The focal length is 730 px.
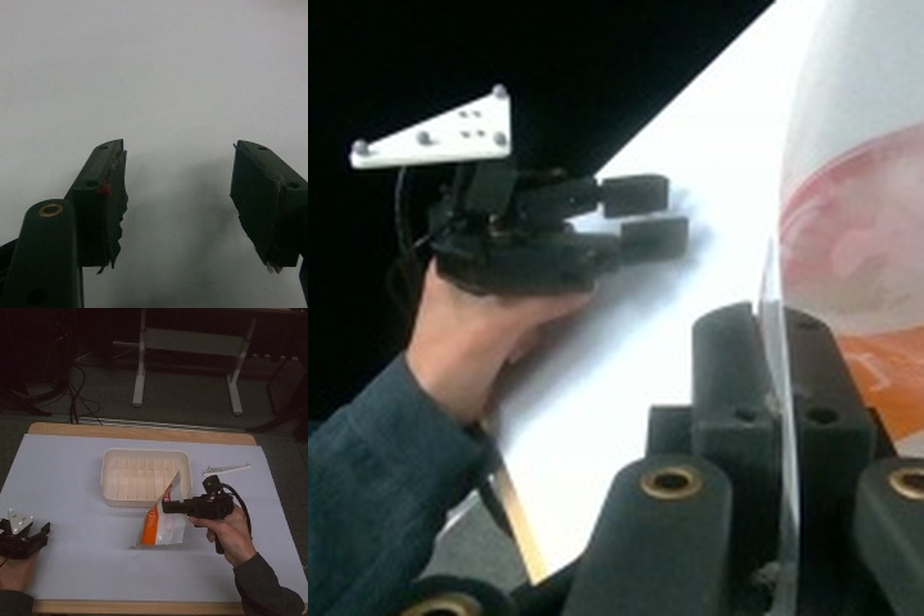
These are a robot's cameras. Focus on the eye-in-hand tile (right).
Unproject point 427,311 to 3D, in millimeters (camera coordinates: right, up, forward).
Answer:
(-106, -2, 426)

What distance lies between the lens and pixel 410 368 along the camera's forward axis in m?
0.424

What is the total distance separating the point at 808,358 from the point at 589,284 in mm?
305

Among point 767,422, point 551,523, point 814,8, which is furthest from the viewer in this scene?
point 814,8

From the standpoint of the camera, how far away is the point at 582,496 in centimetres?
37.2

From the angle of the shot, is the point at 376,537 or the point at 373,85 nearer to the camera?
the point at 376,537

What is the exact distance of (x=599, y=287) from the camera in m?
0.466

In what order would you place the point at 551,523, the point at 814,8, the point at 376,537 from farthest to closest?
1. the point at 814,8
2. the point at 376,537
3. the point at 551,523

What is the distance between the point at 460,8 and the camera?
864mm

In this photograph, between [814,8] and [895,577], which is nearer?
[895,577]

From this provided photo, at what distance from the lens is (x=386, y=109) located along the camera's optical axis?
2.969 ft

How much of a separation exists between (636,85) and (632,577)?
3.025ft

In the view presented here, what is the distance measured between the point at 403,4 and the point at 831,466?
2.910 feet

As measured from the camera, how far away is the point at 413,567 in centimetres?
42.9

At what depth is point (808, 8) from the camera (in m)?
0.504

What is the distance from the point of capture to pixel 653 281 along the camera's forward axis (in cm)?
43.7

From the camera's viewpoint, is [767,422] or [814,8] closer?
[767,422]

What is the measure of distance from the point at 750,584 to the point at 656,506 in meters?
0.022

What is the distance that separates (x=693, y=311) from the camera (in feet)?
1.313

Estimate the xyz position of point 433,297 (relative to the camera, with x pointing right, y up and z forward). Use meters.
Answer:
(-0.102, 0.005, 0.425)

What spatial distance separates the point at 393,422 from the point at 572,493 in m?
0.112

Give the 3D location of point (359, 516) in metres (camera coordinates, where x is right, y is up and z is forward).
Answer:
(-0.143, -0.118, 0.420)

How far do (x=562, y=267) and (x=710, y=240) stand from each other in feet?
0.301
